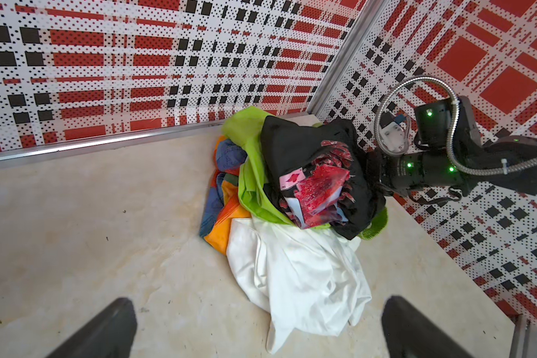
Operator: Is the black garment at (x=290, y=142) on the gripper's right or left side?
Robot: Right
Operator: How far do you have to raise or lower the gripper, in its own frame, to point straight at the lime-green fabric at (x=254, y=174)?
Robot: 0.109 metres down
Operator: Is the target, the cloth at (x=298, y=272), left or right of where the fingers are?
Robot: Right
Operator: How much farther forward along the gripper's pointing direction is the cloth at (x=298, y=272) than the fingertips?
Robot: 0.236 metres
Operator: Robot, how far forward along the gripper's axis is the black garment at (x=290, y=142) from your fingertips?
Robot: 0.325 metres
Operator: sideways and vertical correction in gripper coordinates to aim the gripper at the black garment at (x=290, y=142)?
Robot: 0.057 metres right and 0.069 metres down
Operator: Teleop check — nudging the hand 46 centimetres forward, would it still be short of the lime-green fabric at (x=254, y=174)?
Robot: No
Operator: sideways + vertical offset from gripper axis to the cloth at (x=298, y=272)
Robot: 0.068 metres right and 0.242 metres down
